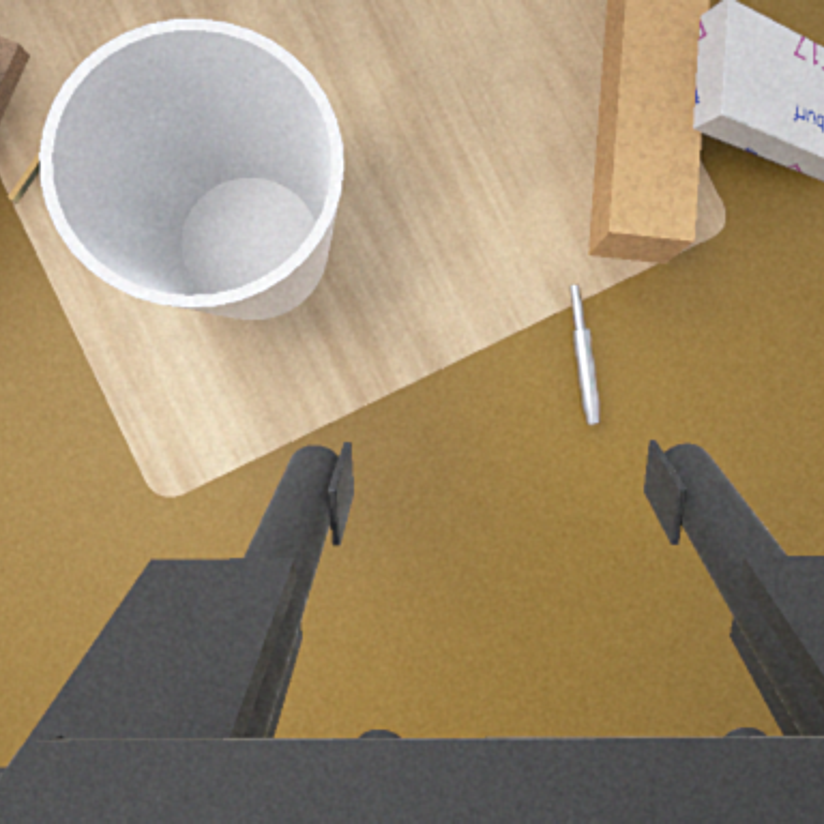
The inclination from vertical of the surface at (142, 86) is 10°.
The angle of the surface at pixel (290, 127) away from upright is 10°.
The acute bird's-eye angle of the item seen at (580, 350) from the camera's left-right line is 83°.
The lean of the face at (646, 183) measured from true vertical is 90°.
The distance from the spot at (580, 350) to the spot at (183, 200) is 15 cm.
